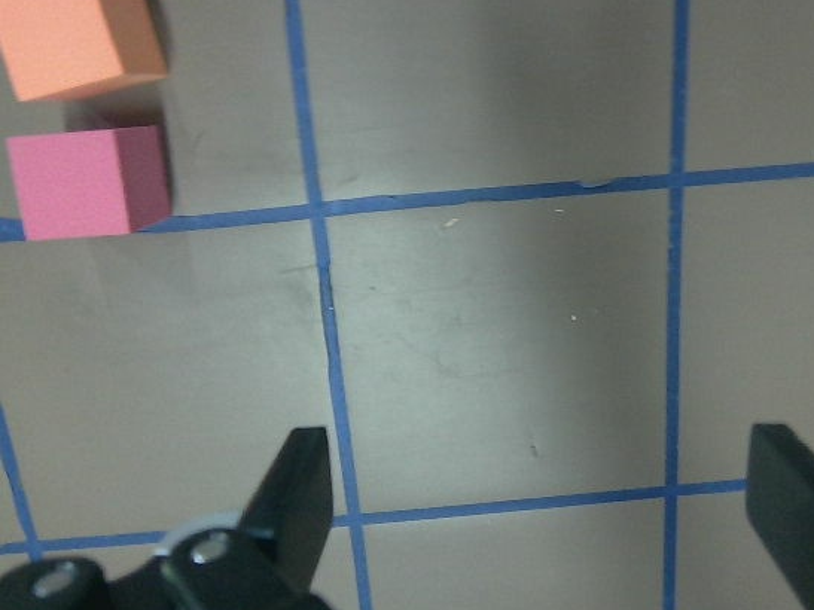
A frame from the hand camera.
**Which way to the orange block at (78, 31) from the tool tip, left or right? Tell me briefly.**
Compared with the jaws, the orange block at (78, 31) is off to the left.

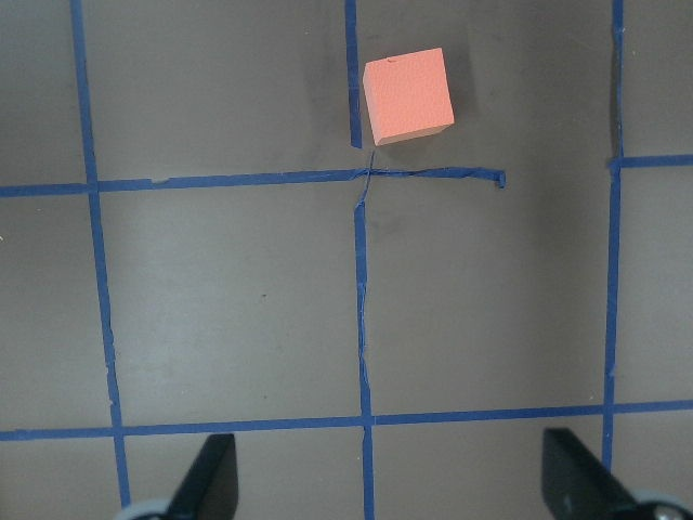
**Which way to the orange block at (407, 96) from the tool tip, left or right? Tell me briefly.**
Compared with the jaws, the orange block at (407, 96) is off to the right.

